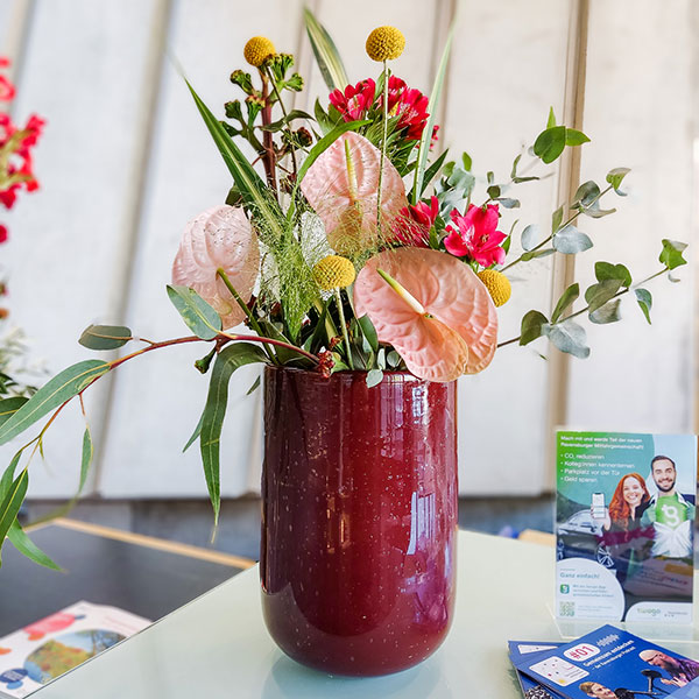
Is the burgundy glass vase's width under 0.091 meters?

nope

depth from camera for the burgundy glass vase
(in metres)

About 1.003 meters from the camera.

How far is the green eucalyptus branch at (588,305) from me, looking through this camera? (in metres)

Roughly 1.052 meters from the viewpoint.

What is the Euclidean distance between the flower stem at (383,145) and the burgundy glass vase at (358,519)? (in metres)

Somewhere around 0.355 meters.

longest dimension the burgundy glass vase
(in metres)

Around 0.294 meters long.

